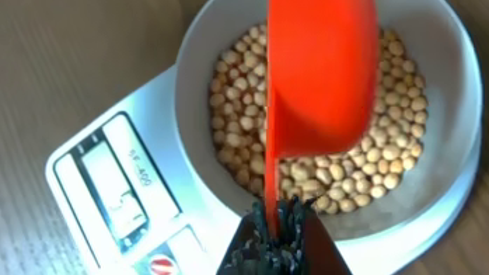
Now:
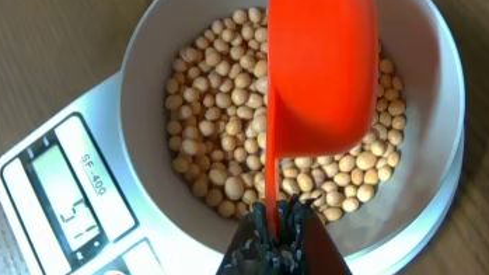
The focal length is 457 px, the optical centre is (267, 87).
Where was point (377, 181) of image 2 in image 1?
[402, 170]
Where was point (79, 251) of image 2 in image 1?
[127, 238]
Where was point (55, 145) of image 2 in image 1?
[103, 141]
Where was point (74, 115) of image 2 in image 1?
[121, 114]
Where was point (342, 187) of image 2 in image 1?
[370, 176]
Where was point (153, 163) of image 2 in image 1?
[199, 154]
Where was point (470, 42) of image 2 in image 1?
[485, 44]
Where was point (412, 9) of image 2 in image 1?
[432, 14]
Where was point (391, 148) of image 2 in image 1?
[414, 140]
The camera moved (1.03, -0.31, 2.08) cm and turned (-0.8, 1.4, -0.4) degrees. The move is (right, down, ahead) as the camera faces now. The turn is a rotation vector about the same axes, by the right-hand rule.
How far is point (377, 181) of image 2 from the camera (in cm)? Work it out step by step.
In image 1: (402, 170)
Lens distortion: small
Without the rotation = (402, 170) rotated by (0.8, -1.4, 0.4) degrees = (389, 164)
Parallax in y = 164 - 181 = -17 px
Pixels from centre = 164 - 87 = 77 px
Depth = (focal length × move down - pixels from centre × move ahead) / parallax = (457 × (-0.31) - 77 × 2.08) / (-17) = (-141.67 - 160.16) / (-17) = -301.83 / (-17) = 17.8 cm
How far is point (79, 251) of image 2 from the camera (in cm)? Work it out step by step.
In image 1: (127, 238)
Lens distortion: small
Without the rotation = (127, 238) rotated by (0.8, -1.4, 0.4) degrees = (114, 231)
Parallax in x = 114 - 79 = 35 px
Pixels from centre = 114 - 267 = -153 px
Depth = (focal length × move right - pixels from centre × move ahead) / parallax = (457 × 1.03 - (-153) × 2.08) / 35 = (470.71 - (-318.24)) / 35 = 788.95 / 35 = 22.5 cm
